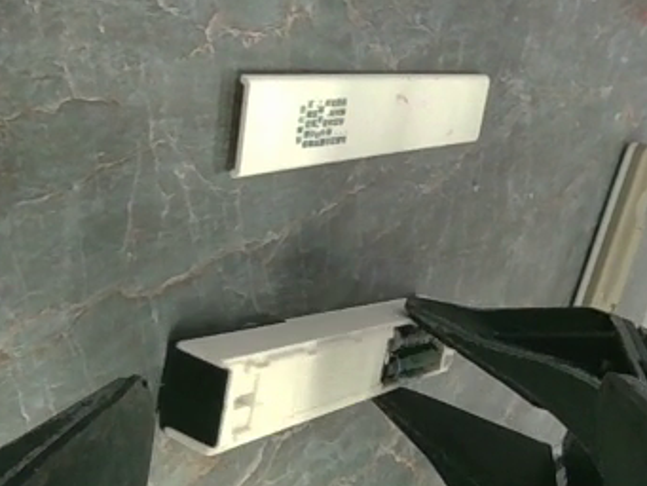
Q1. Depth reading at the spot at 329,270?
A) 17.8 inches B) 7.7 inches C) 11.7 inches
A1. C)

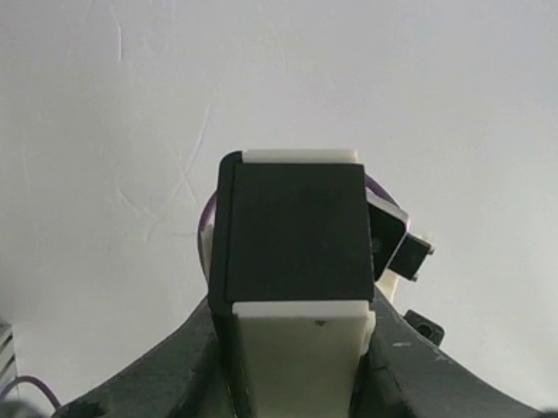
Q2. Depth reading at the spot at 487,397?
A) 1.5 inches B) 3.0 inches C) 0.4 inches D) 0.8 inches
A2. B)

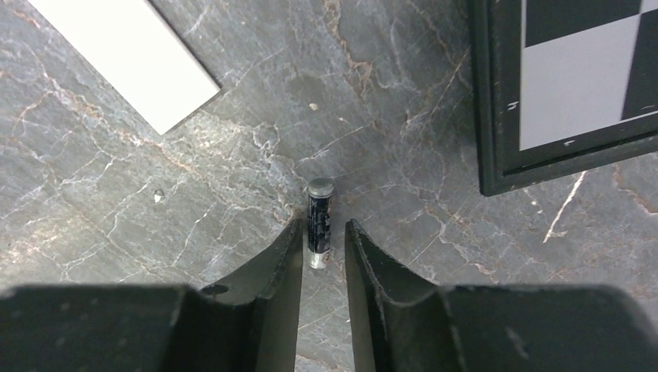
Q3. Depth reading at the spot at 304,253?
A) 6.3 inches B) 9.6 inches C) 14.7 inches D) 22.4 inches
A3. A)

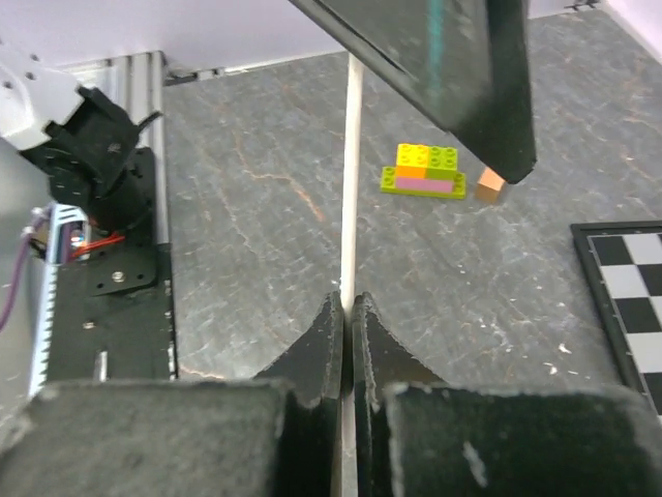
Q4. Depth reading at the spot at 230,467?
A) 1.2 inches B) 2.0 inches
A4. A)

